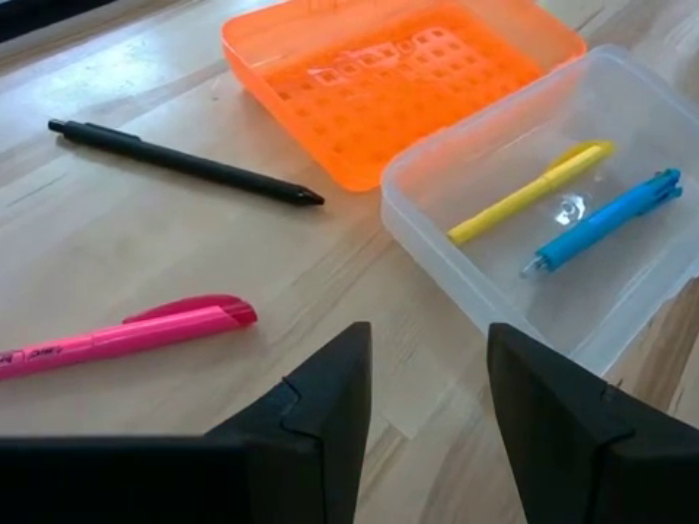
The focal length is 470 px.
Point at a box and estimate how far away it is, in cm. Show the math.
Location: (667, 249)
Edges: (480, 112), (674, 294)
Span in pixels = sqrt((674 - 480)^2 + (294 - 112)^2) = 266 px
Real span: about 14.7 cm
Depth = focal length * real span / span in pixels = 470 * 14.7 / 266 = 26.0 cm
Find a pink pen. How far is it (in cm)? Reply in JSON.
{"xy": [85, 339], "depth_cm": 18.4}
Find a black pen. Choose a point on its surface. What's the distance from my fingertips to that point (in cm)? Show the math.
Where the fingertips would meet: pixel (437, 348), depth: about 11.0 cm
Black pen: pixel (187, 162), depth: about 24.2 cm
Forward = object depth - fingertip depth = 24.2 - 11.0 = 13.2 cm
Right of the fingertips: about -11.6 cm
Down from the fingertips: about -7.3 cm
Straight-line distance = sqrt(forward^2 + right^2 + down^2) = sqrt(13.2^2 + (-11.6)^2 + (-7.3)^2) = 19.0 cm
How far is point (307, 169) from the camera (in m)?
0.262
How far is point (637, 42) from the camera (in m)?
0.404
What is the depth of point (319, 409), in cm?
6.7
